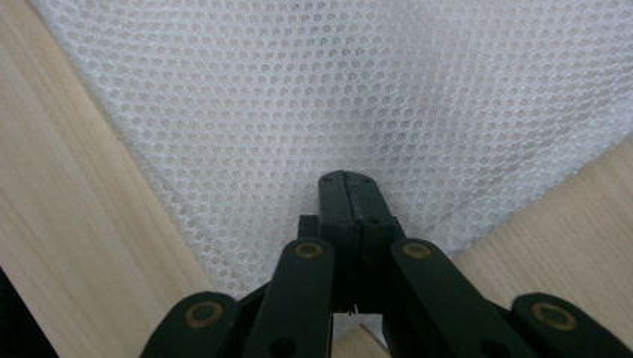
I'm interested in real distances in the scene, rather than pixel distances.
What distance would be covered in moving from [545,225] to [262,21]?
12.4 centimetres

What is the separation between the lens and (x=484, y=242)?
11.3 centimetres

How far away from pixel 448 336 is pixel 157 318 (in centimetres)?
10.5

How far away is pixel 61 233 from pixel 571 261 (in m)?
0.181

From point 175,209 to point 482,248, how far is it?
109 mm

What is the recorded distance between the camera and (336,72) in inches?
4.49

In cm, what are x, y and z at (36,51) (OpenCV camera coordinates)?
(-10.3, -4.7, 11.9)

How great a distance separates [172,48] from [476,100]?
11.0 centimetres

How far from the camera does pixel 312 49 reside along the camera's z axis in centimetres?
11.4

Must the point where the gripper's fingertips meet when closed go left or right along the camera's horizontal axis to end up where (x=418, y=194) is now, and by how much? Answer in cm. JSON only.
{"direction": "right", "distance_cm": 2.3}

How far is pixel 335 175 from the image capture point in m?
0.097

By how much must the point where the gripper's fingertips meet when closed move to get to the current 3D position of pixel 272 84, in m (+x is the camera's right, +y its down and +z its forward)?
(-0.024, -0.040, 0.003)

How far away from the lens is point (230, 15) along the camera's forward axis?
116 millimetres

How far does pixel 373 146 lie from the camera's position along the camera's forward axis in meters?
0.101

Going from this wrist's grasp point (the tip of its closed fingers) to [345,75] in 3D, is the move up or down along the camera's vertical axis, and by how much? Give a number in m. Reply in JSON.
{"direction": "up", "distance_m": 0.043}

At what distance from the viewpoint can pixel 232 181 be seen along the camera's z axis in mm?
115

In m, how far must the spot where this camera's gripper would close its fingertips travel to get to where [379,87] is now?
0.041

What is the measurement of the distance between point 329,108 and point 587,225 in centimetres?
10.0

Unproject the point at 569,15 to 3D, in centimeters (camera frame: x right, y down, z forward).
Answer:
(8.9, -5.7, 11.3)

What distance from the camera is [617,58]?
0.111 meters

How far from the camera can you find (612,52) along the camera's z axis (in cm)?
11.1

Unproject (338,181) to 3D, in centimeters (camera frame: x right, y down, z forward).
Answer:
(0.6, 0.1, 9.3)
